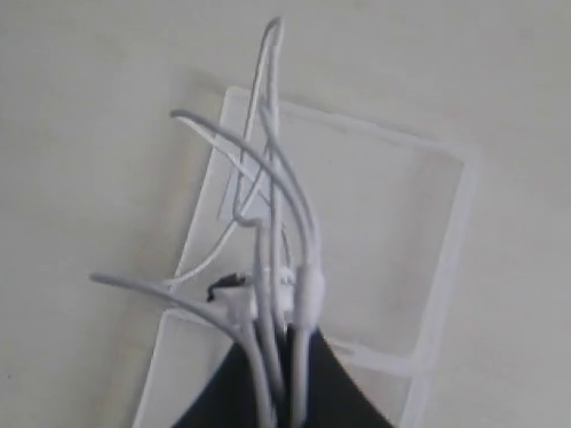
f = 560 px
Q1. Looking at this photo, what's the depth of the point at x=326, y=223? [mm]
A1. 249 mm.

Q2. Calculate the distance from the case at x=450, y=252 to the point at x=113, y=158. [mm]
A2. 154 mm.

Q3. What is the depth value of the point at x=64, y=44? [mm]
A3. 251 mm.

